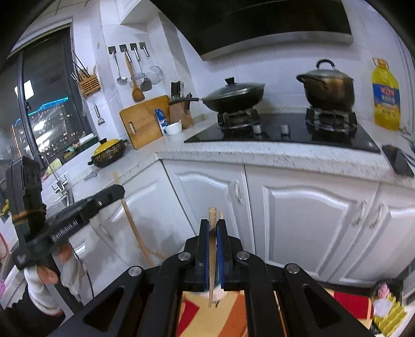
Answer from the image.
### The lidded wok near (x=233, y=97) is it farther from camera than the pot near (x=328, y=86)?
yep

### The speckled counter near (x=259, y=155) and pixel (x=215, y=230): which one is nearer to the camera?
pixel (x=215, y=230)

### Given pixel (x=301, y=217) and the cutting board near (x=142, y=121), return the one closer to the camera.
pixel (x=301, y=217)

### Length of the straight line joining the speckled counter near (x=259, y=155) and the cutting board near (x=142, y=121), in inches? Digits only.
32.3

### Is it more than 49 in from the camera to pixel (x=273, y=56)?
nope

